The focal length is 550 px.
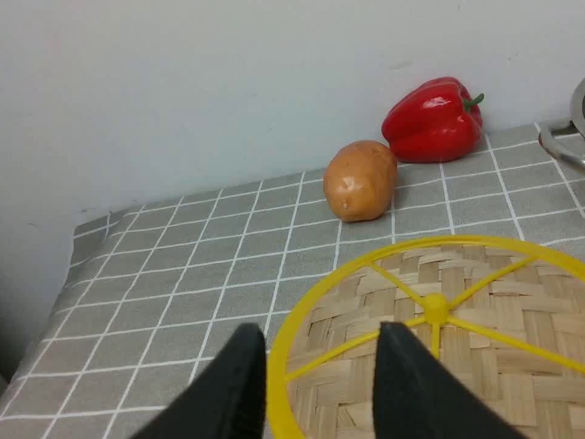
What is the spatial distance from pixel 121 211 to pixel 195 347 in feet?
0.879

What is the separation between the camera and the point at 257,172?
0.564 m

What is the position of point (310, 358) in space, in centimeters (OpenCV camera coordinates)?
(1.1, 8.4, 33.1)

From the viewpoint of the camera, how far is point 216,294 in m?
0.413

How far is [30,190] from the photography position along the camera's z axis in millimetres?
608

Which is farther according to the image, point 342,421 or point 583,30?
point 583,30

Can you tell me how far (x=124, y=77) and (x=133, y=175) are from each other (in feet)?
0.336

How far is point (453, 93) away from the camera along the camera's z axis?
18.02 inches

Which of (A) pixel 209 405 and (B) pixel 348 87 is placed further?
(B) pixel 348 87

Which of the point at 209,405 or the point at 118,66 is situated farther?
the point at 118,66

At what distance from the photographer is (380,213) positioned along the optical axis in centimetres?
43.3

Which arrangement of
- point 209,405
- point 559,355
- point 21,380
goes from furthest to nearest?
point 21,380 > point 559,355 > point 209,405

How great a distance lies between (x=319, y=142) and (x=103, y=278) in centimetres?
23.4

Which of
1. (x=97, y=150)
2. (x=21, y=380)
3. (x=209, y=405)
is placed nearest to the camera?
(x=209, y=405)

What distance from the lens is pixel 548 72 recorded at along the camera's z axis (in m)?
0.480

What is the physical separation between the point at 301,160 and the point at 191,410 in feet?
1.565

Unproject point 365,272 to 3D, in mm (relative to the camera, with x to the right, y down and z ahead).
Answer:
(51, 37, 382)

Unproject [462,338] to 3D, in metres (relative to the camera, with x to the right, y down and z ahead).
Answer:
(0.095, 0.067, 0.304)

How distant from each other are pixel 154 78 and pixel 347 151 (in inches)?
8.31

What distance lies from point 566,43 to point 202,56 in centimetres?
32.0

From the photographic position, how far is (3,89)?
553 millimetres

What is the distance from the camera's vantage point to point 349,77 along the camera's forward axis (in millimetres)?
502

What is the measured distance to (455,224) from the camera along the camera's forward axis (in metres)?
0.405
